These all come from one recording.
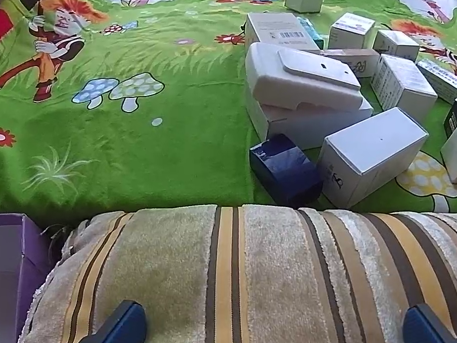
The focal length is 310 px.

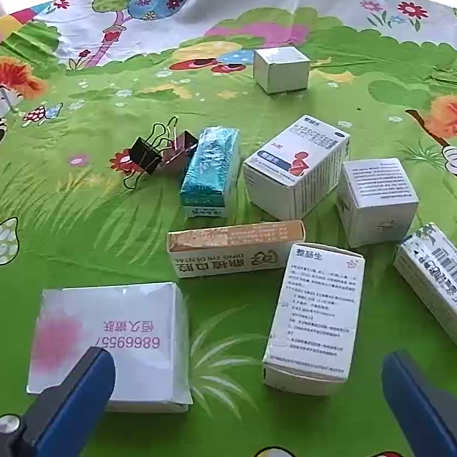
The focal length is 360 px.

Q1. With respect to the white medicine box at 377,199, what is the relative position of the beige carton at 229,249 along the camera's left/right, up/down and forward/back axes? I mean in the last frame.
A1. 8.7 centimetres left, 2.9 centimetres down and 0.3 centimetres forward.

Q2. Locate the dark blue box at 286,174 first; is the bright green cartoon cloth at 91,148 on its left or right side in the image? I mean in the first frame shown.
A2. Left.

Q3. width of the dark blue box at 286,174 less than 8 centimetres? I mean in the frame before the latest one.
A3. Yes.

